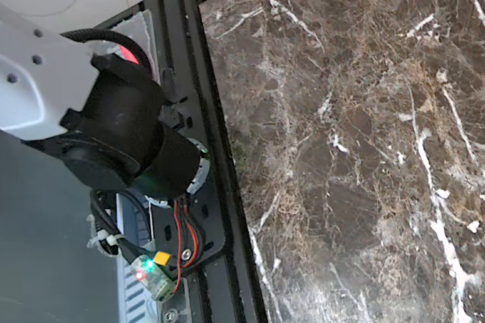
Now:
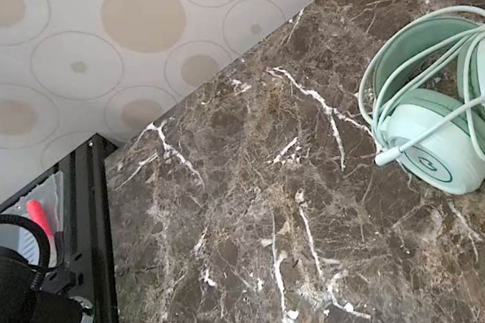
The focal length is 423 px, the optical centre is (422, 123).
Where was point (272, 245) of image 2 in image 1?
[412, 121]
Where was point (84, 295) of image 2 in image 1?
[198, 139]
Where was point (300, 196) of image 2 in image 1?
[442, 76]
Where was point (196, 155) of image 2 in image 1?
[311, 16]
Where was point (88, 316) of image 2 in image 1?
[205, 159]
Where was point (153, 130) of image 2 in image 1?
out of view
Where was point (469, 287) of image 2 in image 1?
out of view
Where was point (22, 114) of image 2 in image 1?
out of view
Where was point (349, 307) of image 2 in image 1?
out of view
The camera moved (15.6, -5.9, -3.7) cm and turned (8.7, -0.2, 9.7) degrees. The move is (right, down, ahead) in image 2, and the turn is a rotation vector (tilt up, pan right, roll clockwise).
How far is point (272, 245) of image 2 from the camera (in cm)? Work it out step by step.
In image 1: (412, 121)
Lens distortion: small, but non-square pixels can throw off triangulation
Depth ≈ 44.7 cm
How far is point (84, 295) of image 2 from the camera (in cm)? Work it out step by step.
In image 1: (198, 139)
Lens distortion: small, but non-square pixels can throw off triangulation
Depth ≈ 48.0 cm
